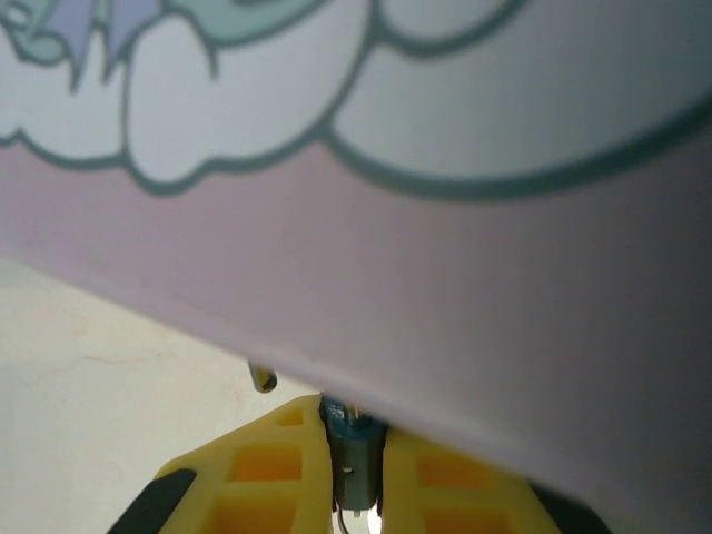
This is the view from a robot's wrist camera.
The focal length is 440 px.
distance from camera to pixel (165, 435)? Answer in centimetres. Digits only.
14.0
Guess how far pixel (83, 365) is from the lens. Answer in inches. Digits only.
6.4
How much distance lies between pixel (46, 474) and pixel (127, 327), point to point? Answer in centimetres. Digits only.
8.1
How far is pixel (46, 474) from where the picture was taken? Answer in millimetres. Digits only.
174
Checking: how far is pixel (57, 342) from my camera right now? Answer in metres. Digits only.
0.174
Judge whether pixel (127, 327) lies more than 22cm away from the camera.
No.
